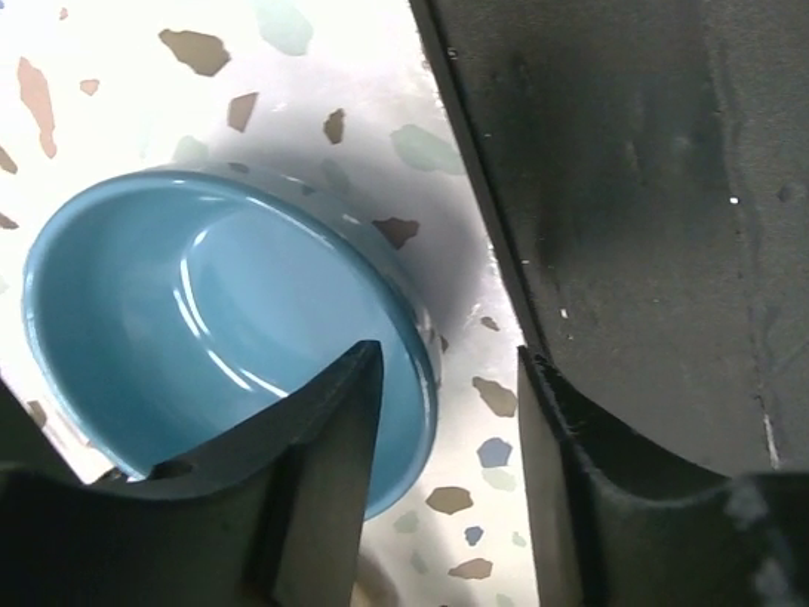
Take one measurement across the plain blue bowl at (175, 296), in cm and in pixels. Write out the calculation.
Physical size: about 12.0 cm
Edges: (22, 301), (432, 370)
Size in the image = sqrt((432 - 22)^2 + (370 - 301)^2) = 416 px
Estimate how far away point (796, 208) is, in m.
0.146
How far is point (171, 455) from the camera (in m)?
0.194
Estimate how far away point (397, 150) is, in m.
0.163
